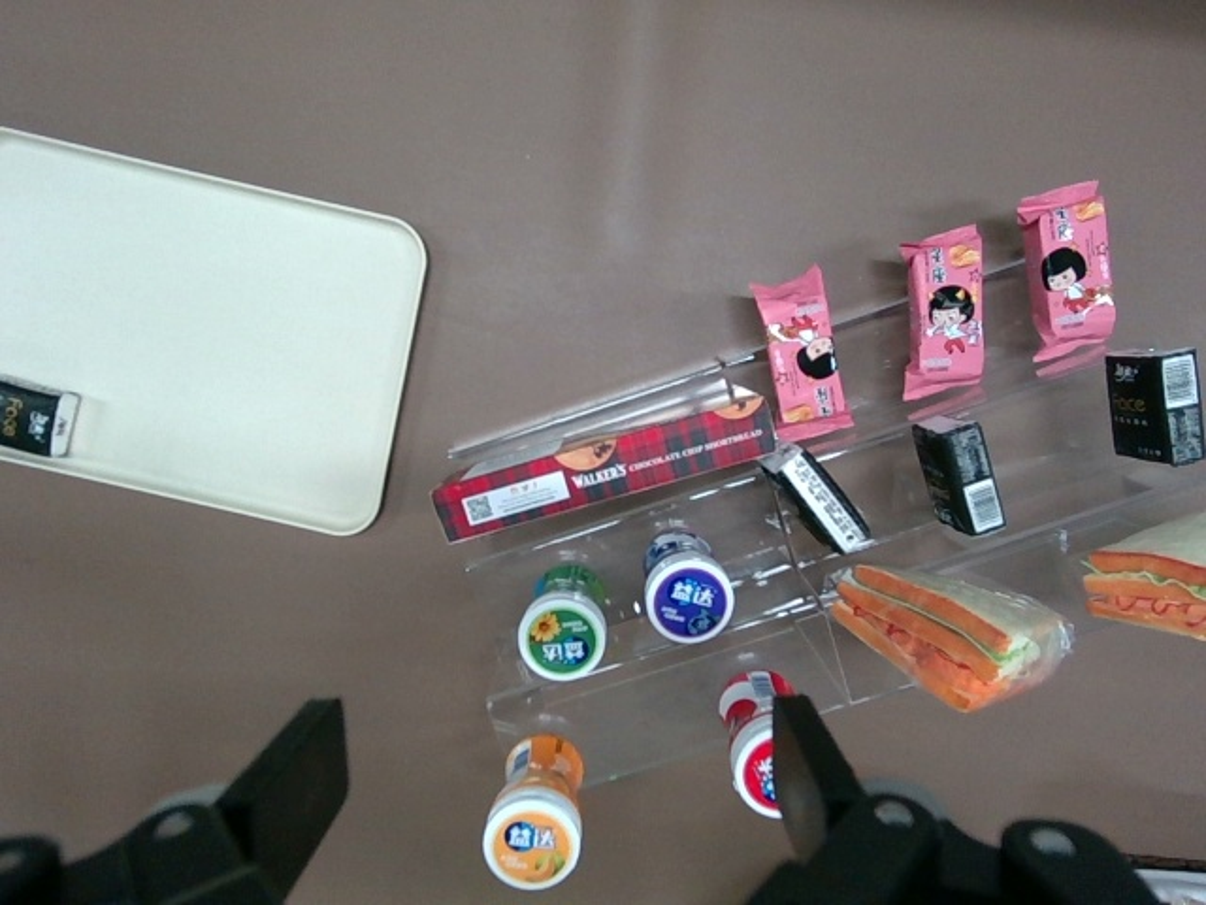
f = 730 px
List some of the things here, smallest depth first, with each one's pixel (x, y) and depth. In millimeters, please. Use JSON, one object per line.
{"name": "wrapped sandwich", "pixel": [971, 647], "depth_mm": 375}
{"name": "wrapped sandwich", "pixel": [1154, 577], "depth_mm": 420}
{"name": "small black box", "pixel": [952, 453], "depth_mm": 463}
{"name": "small black box", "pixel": [1156, 413], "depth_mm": 466}
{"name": "small black box", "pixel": [824, 508], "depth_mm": 468}
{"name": "red plaid box", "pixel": [488, 496], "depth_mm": 502}
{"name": "pink snack packet", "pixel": [1065, 230], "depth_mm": 519}
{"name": "pink snack packet", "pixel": [945, 270], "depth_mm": 524}
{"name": "pink snack packet", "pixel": [796, 315], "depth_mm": 528}
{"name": "small black box", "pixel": [36, 419], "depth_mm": 581}
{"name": "white tray", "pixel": [245, 349], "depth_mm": 601}
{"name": "clear plastic tray", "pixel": [1065, 493], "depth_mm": 607}

